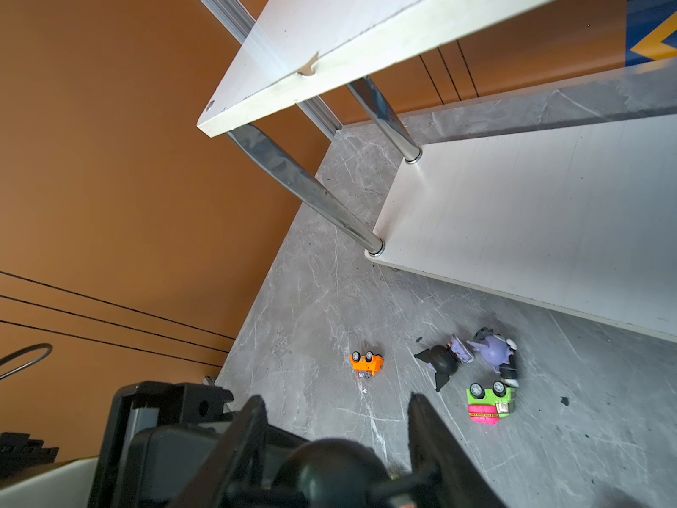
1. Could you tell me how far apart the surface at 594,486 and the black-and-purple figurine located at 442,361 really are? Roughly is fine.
approx. 152 millimeters
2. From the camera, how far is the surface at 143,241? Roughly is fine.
approx. 591 millimeters
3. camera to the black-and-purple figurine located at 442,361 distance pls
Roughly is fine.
approx. 349 millimeters
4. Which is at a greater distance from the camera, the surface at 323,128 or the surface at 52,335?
the surface at 323,128
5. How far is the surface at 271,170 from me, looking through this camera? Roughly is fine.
approx. 305 millimeters
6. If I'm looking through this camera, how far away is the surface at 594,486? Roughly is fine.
approx. 258 millimeters
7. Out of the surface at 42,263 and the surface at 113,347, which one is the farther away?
the surface at 113,347
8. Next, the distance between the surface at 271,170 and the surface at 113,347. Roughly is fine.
approx. 553 millimeters
